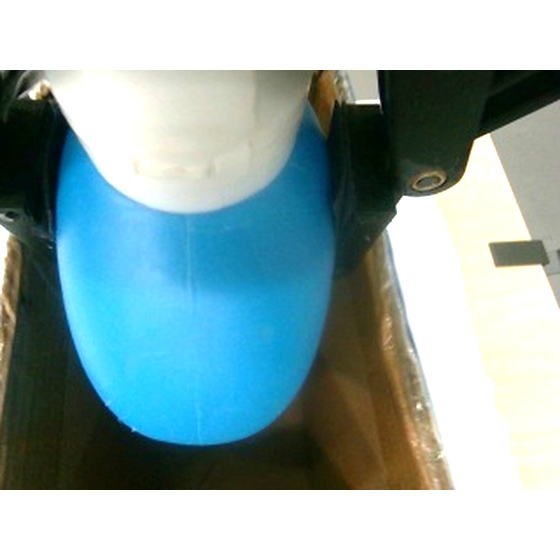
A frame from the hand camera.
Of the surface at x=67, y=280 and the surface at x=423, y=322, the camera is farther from the surface at x=423, y=322.
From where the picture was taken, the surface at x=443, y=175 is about 0.071 meters away.
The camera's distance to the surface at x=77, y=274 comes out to 0.074 meters.
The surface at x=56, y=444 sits 0.101 meters from the camera.
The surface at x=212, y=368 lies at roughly 0.076 meters from the camera.
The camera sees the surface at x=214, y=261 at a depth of 0.070 meters.
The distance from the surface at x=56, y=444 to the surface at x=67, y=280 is 0.055 meters.
